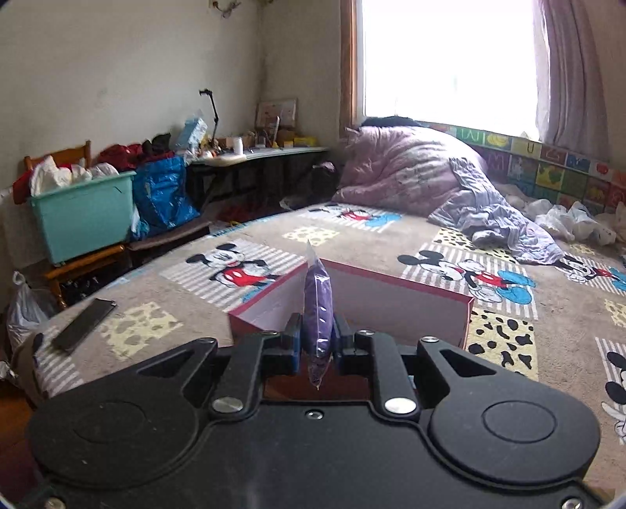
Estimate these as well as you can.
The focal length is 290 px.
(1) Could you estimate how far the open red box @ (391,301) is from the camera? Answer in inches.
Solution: I'd say 17.8in.
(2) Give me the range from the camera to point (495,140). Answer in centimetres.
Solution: The depth is 133.0cm.
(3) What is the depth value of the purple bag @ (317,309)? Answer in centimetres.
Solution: Close to 12.1cm.
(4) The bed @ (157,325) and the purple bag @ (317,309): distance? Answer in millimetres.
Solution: About 468mm apart.
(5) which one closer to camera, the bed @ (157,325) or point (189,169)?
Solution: It's the bed @ (157,325).
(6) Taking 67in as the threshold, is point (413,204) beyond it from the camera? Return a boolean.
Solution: False
